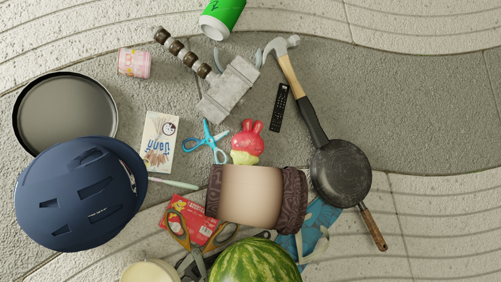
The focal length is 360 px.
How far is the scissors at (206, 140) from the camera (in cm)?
94.3
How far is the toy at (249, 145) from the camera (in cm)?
95.6
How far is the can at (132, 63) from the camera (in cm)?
88.2
